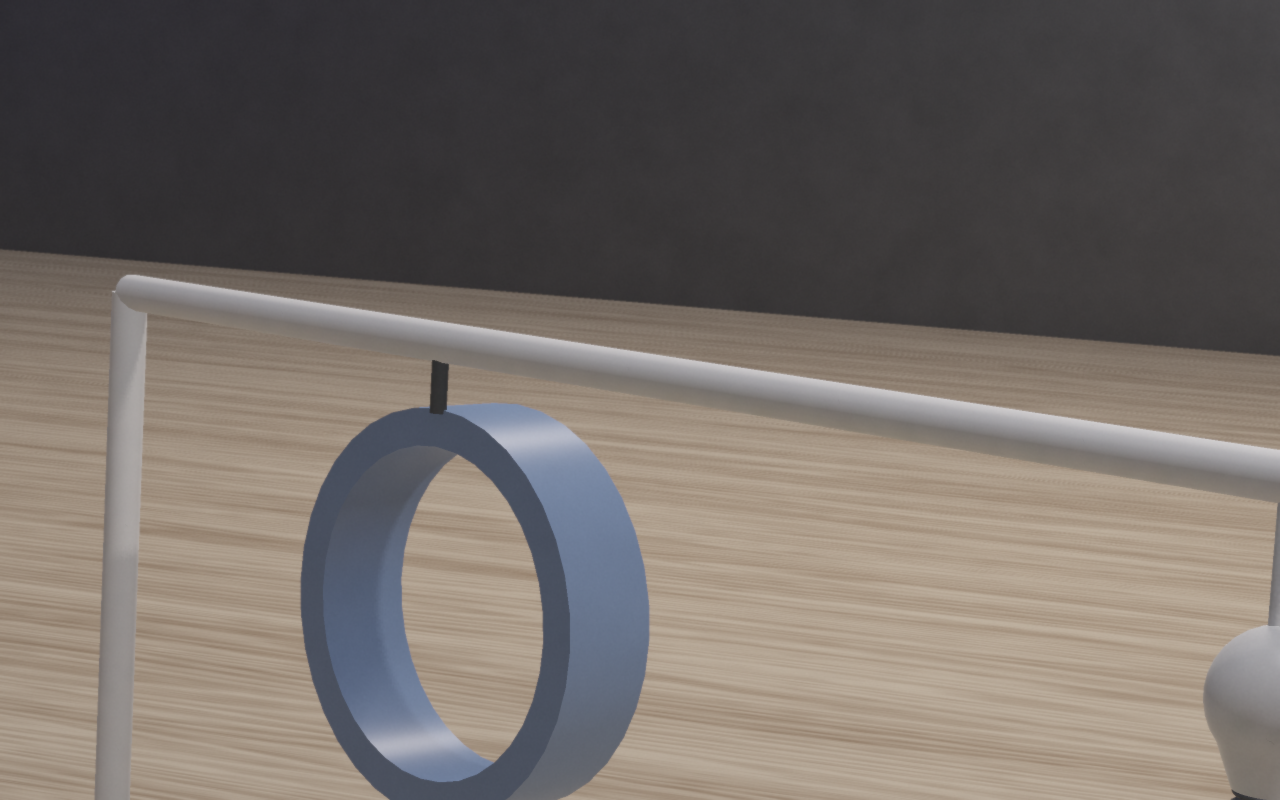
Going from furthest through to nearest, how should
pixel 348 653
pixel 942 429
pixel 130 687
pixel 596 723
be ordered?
pixel 130 687 > pixel 348 653 > pixel 596 723 > pixel 942 429

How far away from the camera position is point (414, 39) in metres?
3.70

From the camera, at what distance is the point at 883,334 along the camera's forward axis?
3371 mm

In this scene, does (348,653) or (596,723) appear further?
(348,653)

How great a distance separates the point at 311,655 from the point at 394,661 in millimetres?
20

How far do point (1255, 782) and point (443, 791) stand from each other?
0.726ft

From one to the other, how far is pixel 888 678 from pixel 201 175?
8.330ft

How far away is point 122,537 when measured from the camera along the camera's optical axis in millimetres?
732

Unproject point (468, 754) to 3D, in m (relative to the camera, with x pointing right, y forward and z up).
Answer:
(-0.040, 0.677, -0.083)

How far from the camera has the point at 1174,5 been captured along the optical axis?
3.38m

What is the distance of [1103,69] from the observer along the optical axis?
341.3 centimetres

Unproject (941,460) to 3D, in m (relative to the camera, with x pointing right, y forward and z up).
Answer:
(0.236, 2.262, -0.047)

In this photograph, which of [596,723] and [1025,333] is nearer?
[596,723]

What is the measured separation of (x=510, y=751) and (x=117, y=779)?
150mm

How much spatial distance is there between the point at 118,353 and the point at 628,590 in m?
0.17

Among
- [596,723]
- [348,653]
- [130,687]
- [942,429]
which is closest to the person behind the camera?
[942,429]

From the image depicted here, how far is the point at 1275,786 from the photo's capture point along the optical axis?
48.7cm

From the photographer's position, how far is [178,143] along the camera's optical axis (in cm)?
383.0

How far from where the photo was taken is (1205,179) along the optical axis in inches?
133.24

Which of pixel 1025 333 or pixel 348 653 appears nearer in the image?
pixel 348 653

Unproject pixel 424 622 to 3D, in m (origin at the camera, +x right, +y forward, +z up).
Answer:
(-0.112, 1.497, -0.115)

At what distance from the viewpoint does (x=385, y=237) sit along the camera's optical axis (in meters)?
3.74

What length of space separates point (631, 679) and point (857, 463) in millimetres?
1591
